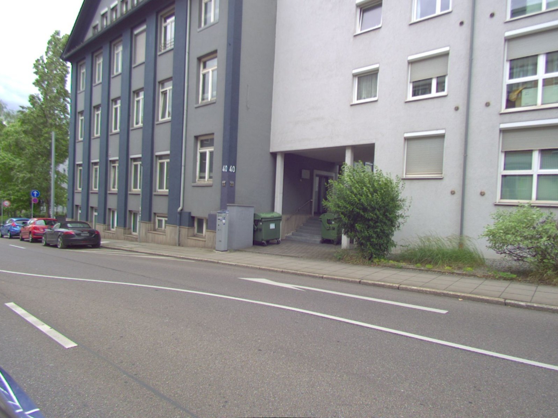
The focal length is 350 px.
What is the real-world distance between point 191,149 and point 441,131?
1109 centimetres

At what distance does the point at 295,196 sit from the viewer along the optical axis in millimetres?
18637

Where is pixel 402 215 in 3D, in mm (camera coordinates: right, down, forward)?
(4459, 221, 12594)

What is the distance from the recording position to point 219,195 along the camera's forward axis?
15601mm

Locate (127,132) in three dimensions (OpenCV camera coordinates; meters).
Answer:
(-9.30, -4.55, 21.32)

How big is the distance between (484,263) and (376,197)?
11.3 ft

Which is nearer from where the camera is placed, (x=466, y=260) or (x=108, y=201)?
(x=466, y=260)

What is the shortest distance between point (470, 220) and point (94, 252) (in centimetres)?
1523

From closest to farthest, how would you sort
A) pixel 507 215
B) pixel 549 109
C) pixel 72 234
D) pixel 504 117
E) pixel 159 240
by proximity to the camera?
pixel 507 215 → pixel 549 109 → pixel 504 117 → pixel 72 234 → pixel 159 240

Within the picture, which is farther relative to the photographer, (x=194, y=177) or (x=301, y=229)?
(x=301, y=229)

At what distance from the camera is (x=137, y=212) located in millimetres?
21016

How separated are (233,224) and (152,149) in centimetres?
781

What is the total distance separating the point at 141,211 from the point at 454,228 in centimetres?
1592

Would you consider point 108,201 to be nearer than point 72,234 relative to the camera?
No

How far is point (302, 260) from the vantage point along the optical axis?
1181 cm

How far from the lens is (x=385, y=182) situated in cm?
1064

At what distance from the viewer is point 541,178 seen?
10150mm

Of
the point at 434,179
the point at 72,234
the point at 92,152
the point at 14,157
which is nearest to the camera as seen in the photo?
the point at 434,179

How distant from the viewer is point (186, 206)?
56.5 feet

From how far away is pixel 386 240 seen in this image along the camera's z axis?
34.8 ft

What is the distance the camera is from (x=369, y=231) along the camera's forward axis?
10.6 meters

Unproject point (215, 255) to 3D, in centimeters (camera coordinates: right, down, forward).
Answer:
(-252, 179, 1380)

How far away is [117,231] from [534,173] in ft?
69.4
